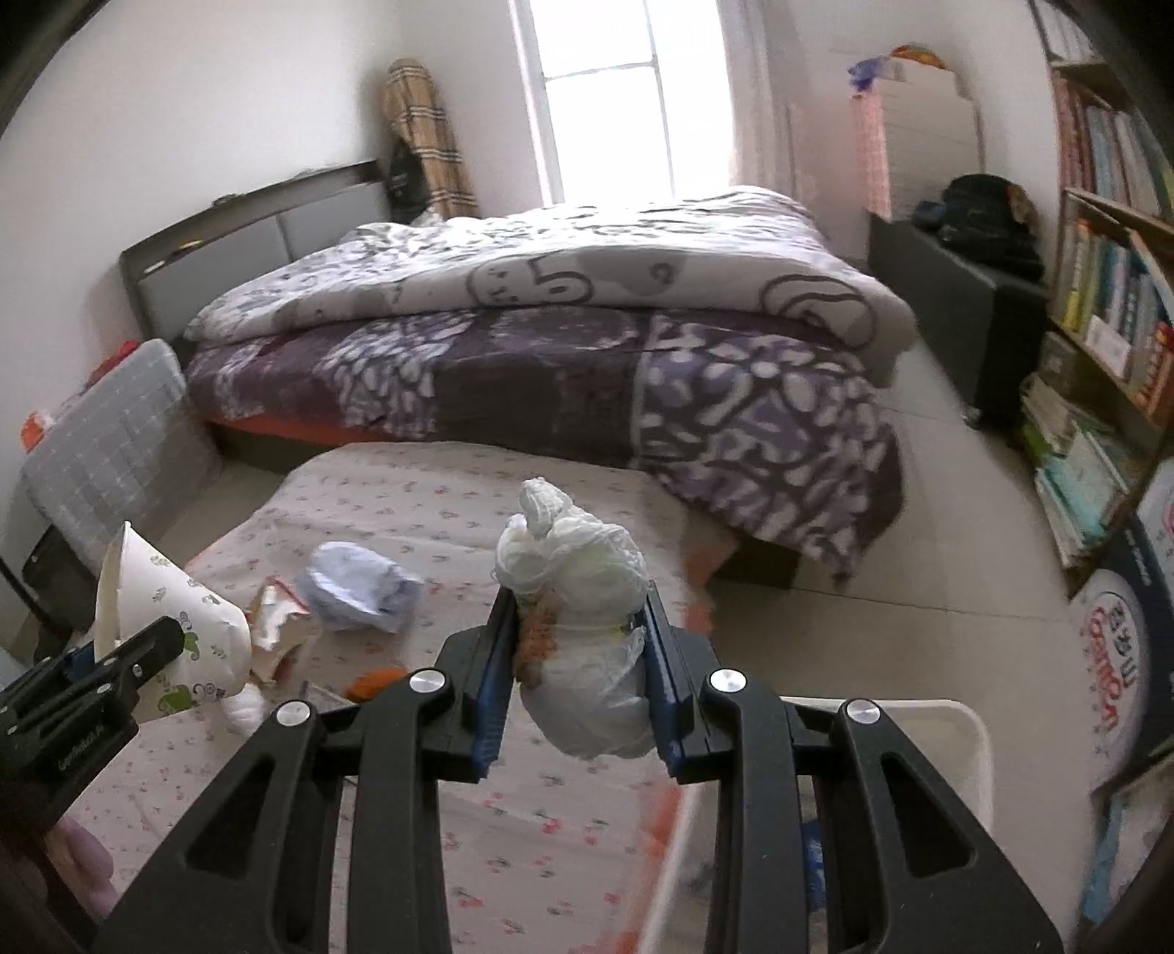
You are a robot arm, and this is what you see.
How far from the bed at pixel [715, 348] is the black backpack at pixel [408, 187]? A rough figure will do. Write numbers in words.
two thousand three hundred six millimetres
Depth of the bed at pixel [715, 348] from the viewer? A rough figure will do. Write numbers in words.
four hundred fifty-three millimetres
